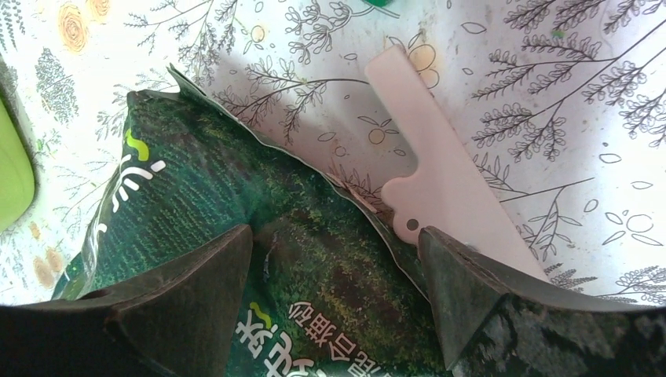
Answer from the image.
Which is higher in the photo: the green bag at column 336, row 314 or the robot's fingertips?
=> the robot's fingertips
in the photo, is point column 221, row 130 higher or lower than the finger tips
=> higher
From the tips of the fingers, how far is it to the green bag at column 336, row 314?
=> 3.4 centimeters
